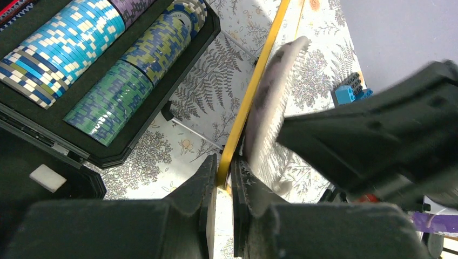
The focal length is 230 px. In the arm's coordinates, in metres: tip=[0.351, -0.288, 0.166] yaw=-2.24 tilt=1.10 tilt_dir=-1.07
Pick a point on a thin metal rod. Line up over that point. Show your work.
Thin metal rod: pixel (175, 120)
Where the gripper would land: (149, 157)
Gap right in the picture ≈ 0.031 m
Gap up in the picture ≈ 0.046 m
Picture right, in the arm's axes = (cos(yaw), sin(yaw)) = (cos(-2.24), sin(-2.24)) = (-0.620, -0.784)
Picture up, in the arm's axes = (-sin(yaw), cos(yaw)) = (0.784, -0.620)
Move = gap right * picture right + gap up * picture up = 0.031 * (-0.620, -0.784) + 0.046 * (0.784, -0.620) = (0.017, -0.053) m
Goal = tip + move = (0.351, -0.288) + (0.017, -0.053) = (0.368, -0.341) m
Distance to move = sqrt(0.017^2 + (-0.053)^2) = 0.056 m
Already lined up (within 0.02 m)? 0.056 >= 0.02, so no
